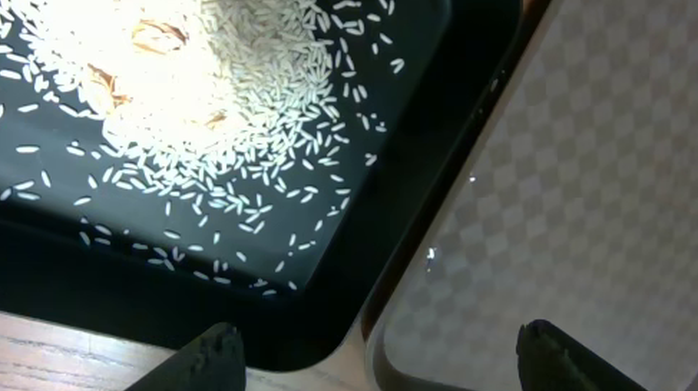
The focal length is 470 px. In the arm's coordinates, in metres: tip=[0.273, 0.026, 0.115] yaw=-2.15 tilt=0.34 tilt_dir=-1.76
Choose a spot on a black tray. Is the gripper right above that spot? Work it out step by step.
Black tray: at (6, 261)
Going straight down, the gripper lands at: (289, 169)
Error right in the picture ≈ -0.107 m
Error up in the picture ≈ -0.022 m
Picture right, in the arm's axes = (cos(yaw), sin(yaw)) = (cos(-2.15), sin(-2.15)) = (-0.547, -0.837)
Picture up, in the arm's axes = (-sin(yaw), cos(yaw)) = (0.837, -0.547)
Move = error right × picture right + error up × picture up = -0.107 × (-0.547, -0.837) + (-0.022) × (0.837, -0.547) = (0.040, 0.102) m
Goal = tip + move = (0.273, 0.026) + (0.040, 0.102) = (0.313, 0.128) m
Length of the move = √(0.040² + 0.102²) = 0.110 m
Lined up (within 0.02 m)? 0.110 ≥ 0.02, so no
